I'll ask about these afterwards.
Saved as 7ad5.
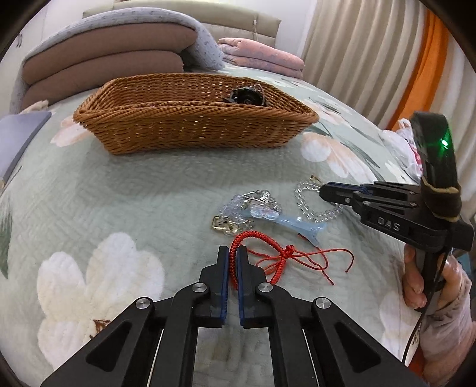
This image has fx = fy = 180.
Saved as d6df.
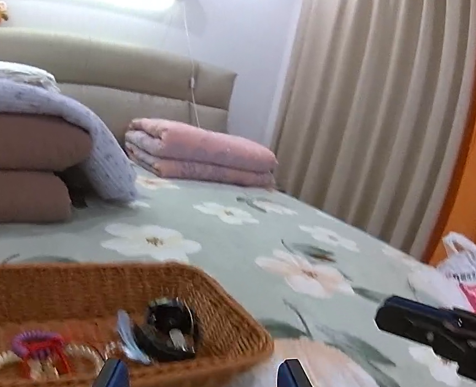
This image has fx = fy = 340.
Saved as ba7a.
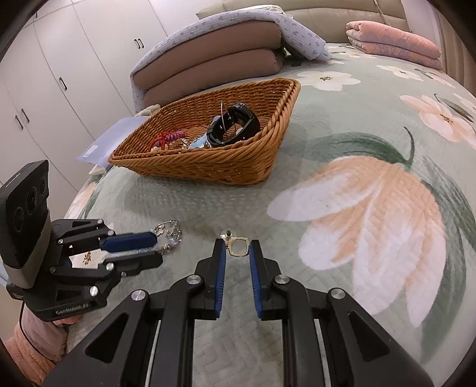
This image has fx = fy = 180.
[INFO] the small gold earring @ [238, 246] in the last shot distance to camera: 14.1 cm
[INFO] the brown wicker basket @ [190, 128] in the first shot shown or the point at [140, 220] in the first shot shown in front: The point at [140, 220] in the first shot shown
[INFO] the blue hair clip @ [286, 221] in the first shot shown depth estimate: 14.2 cm
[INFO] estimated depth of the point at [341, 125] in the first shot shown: 45.2 cm
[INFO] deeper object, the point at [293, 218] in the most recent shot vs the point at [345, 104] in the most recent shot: The point at [345, 104] in the most recent shot
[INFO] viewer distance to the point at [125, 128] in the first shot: 13.6 cm
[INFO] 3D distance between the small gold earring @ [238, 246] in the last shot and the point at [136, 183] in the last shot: 23.8 cm
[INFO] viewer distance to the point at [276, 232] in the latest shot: 14.6 cm
